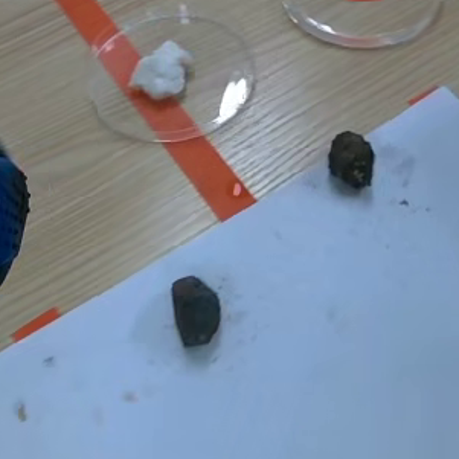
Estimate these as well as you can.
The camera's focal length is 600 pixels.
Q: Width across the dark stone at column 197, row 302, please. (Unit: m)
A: 0.019 m
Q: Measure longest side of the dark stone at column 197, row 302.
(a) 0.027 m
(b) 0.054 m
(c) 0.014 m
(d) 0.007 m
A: (a)
